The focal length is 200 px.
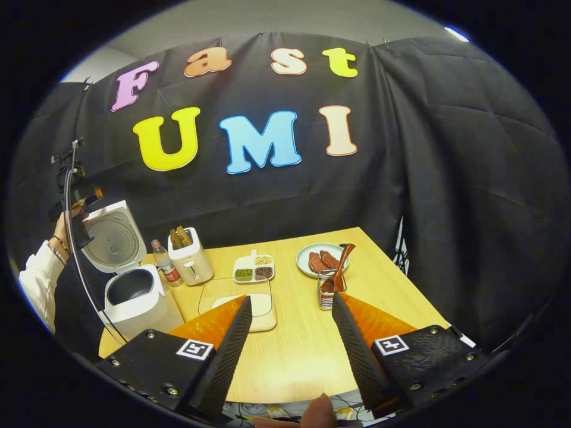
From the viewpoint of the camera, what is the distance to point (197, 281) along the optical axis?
596 millimetres

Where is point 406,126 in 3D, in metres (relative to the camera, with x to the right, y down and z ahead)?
(0.621, -0.517, 0.738)

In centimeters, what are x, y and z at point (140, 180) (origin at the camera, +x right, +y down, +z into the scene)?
(-69.1, -18.6, 69.6)

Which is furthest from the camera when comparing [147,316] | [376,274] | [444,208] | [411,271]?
[411,271]

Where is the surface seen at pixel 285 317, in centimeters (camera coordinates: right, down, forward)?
(0.0, 33.4, 46.8)

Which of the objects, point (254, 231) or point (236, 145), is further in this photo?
point (254, 231)

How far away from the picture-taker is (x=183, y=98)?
24.10 inches

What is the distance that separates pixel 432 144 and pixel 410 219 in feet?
1.508

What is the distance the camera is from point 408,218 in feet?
2.843

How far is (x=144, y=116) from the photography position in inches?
22.92

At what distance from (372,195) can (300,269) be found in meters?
0.603

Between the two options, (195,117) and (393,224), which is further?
(393,224)

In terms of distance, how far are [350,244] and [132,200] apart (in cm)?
98.4

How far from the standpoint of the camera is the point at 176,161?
714mm

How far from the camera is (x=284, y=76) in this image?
2.257 ft

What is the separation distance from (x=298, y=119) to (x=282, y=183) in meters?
0.353

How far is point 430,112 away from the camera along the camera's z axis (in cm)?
57.2

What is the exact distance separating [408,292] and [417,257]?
0.442 meters

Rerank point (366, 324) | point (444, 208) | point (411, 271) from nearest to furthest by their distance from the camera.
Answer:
point (366, 324) → point (444, 208) → point (411, 271)

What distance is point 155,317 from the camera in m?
0.305

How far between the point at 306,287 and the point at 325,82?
105.4 centimetres

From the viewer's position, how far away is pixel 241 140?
76.6cm

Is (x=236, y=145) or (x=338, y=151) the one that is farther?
(x=338, y=151)
